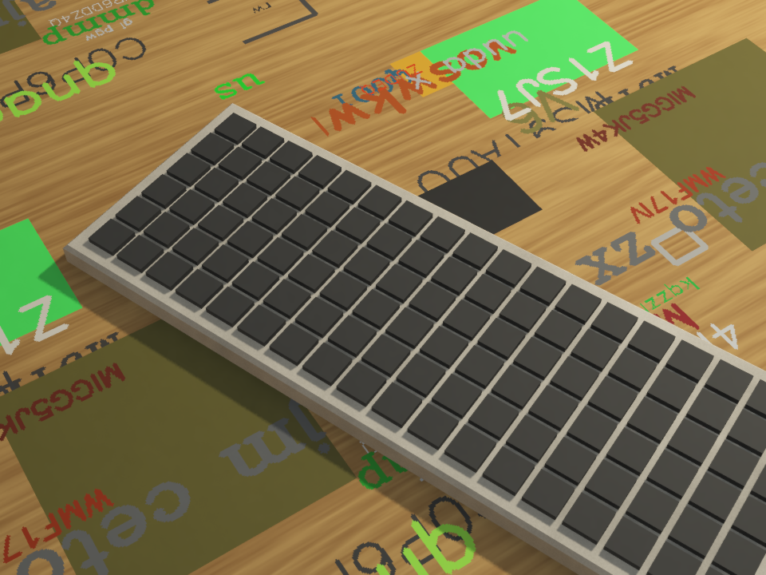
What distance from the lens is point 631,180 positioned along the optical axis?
0.59 m

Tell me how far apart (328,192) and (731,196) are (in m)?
0.21

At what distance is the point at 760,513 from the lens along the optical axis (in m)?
0.45

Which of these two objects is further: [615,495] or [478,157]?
[478,157]

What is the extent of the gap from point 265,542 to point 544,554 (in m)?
0.12

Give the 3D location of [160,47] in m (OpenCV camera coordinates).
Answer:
(-0.133, -0.144, 0.661)

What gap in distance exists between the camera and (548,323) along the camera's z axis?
509mm

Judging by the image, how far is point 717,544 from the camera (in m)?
0.44

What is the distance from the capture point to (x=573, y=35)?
0.67 meters

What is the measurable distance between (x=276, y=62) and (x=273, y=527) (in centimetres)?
30.1

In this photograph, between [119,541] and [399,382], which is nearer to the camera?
[119,541]

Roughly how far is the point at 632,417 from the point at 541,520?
64 mm

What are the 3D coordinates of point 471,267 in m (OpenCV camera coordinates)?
(0.043, -0.010, 0.535)

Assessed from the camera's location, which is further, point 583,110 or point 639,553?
point 583,110

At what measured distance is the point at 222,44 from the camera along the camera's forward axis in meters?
0.66

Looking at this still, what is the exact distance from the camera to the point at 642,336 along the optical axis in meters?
0.51

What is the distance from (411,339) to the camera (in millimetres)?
504

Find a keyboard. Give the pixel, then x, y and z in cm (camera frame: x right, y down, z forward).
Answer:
(449, 351), at (3.0, 2.9, 50.0)
